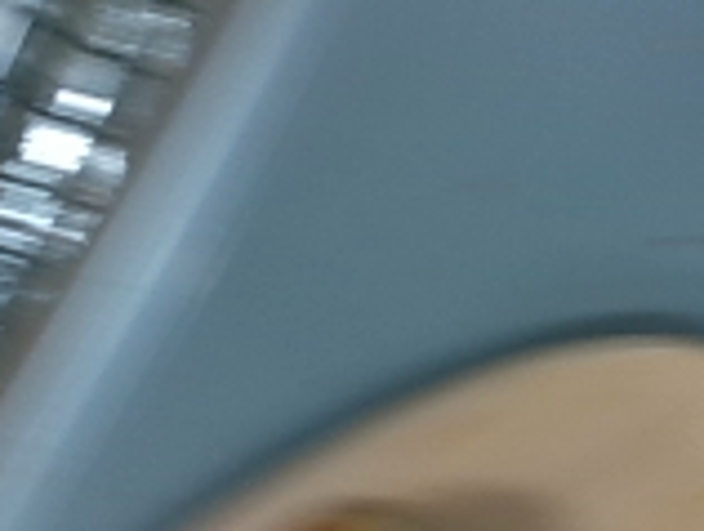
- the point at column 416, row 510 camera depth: 0.25 m
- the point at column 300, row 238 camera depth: 0.25 m
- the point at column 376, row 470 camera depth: 0.25 m
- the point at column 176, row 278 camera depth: 0.24 m
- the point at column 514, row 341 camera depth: 0.26 m
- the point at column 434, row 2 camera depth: 0.24 m
